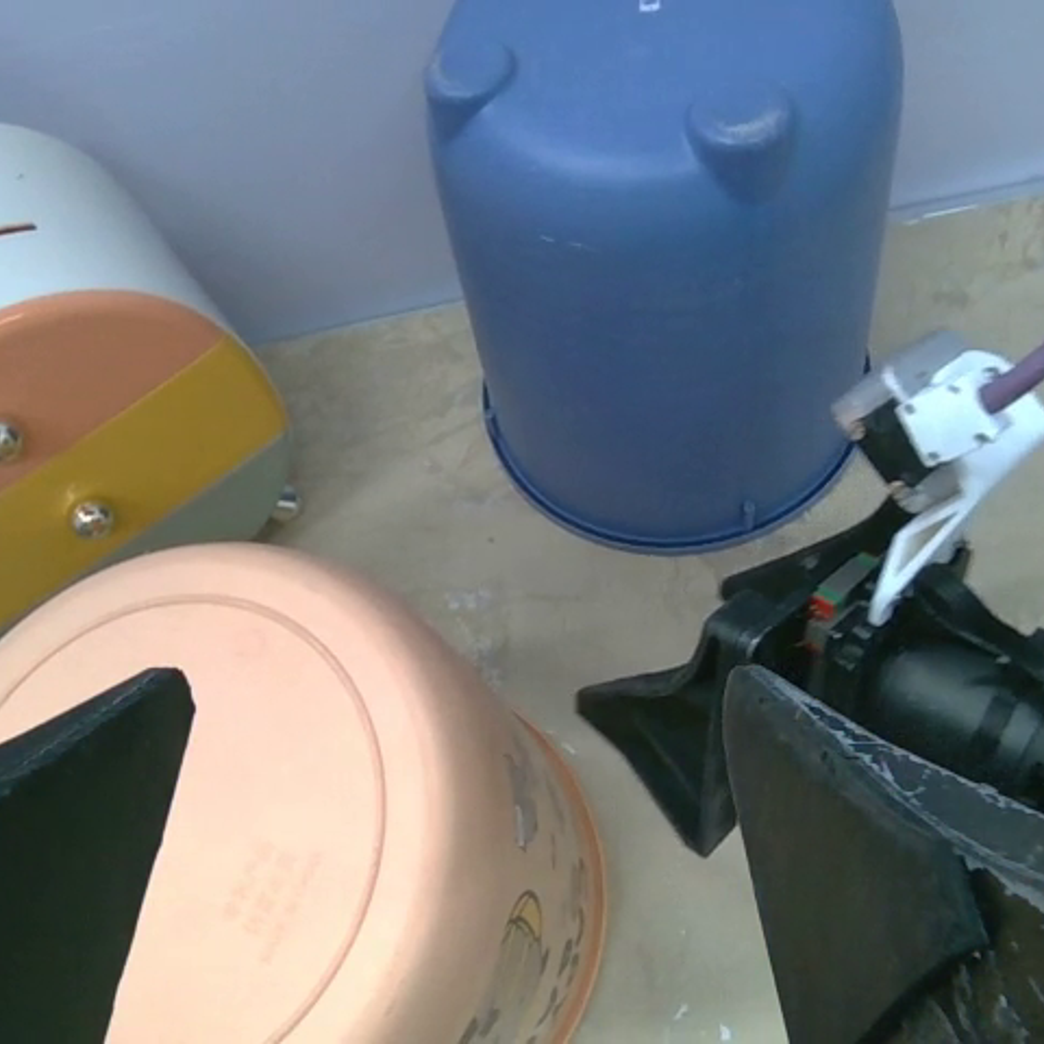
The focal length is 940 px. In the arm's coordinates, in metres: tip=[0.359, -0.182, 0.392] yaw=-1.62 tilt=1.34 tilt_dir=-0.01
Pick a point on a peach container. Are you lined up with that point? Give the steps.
Peach container: pixel (375, 901)
Going straight down, the gripper lands at: (626, 927)
Error right in the image ≈ -0.055 m
Error up in the image ≈ -0.016 m (measured parallel to the ground, though from here the point appears above the landing spot)
Image right, in the arm's axes = (cos(yaw), sin(yaw)) = (cos(-1.62), sin(-1.62)) = (-0.049, -0.999)
Image up, in the arm's axes = (-sin(yaw), cos(yaw)) = (0.999, -0.049)
Move = error right * image right + error up * image up = -0.055 * (-0.049, -0.999) + (-0.016) * (0.999, -0.049) = (-0.013, 0.056) m
Target = tip + move = (0.359, -0.182) + (-0.013, 0.056) = (0.346, -0.126) m
Length of the move = sqrt((-0.013)^2 + 0.056^2) = 0.057 m
Lined up (within 0.02 m)? 0.057 >= 0.02, so no
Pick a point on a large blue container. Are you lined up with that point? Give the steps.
Large blue container: pixel (664, 131)
Going straight down, the gripper lands at: (626, 927)
Error right in the image ≈ 0.048 m
Error up in the image ≈ 0.241 m
Image right, in the arm's axes = (cos(yaw), sin(yaw)) = (cos(-1.62), sin(-1.62)) = (-0.049, -0.999)
Image up, in the arm's axes = (-sin(yaw), cos(yaw)) = (0.999, -0.049)
Move = error right * image right + error up * image up = 0.048 * (-0.049, -0.999) + 0.241 * (0.999, -0.049) = (0.238, -0.060) m
Target = tip + move = (0.359, -0.182) + (0.238, -0.060) = (0.597, -0.242) m
Length of the move = sqrt(0.238^2 + (-0.060)^2) = 0.245 m
Lined up (within 0.02 m)? 0.245 >= 0.02, so no
